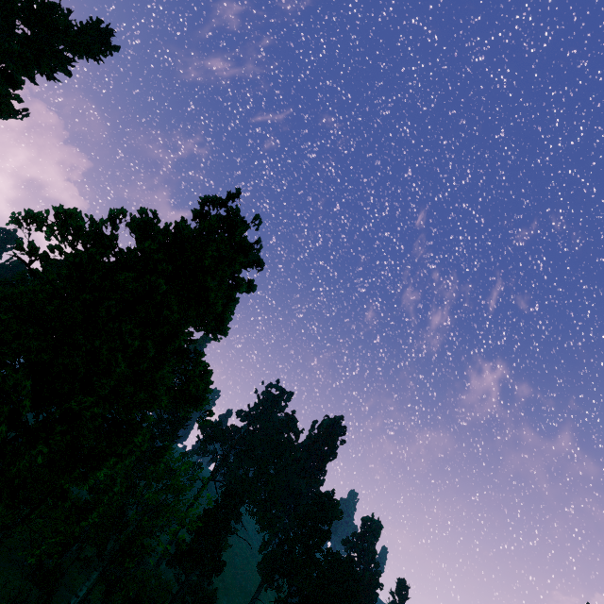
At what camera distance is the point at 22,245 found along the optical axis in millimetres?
13023

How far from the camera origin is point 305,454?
78688 millimetres

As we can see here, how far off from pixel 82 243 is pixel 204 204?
7.16 m

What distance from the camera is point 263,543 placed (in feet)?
219

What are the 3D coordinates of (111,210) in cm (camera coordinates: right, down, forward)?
(-800, -383, 1271)

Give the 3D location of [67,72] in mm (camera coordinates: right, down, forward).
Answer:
(-43002, -42137, 55375)

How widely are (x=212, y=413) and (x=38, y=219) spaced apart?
15.7m

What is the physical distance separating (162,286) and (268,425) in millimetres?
71279

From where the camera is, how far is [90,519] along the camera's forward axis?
14016 mm

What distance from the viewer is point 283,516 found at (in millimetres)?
71188

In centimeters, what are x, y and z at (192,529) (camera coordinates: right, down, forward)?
(-1541, 3222, 4269)

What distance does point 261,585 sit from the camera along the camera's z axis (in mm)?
66500

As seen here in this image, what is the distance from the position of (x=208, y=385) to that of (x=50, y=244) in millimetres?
12091

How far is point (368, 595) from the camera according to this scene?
7488 cm

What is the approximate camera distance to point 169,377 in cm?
1414

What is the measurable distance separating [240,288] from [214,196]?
20.2ft

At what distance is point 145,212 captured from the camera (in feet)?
47.0
